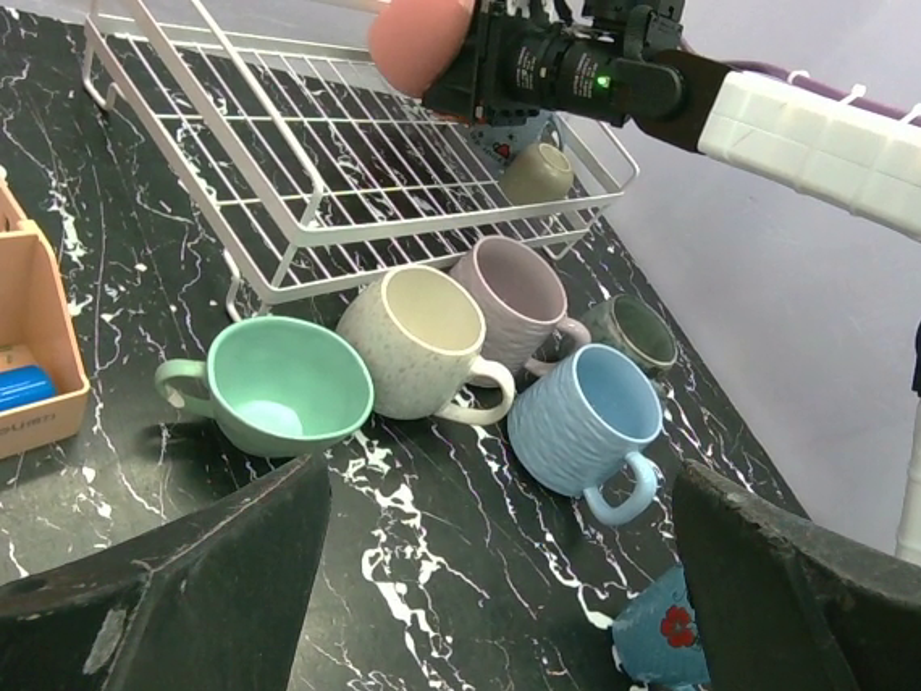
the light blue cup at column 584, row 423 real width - 11.8 centimetres
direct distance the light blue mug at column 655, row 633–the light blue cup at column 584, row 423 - 15.0 centimetres
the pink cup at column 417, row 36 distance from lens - 55.2 centimetres
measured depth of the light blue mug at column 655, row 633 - 42.0 centimetres
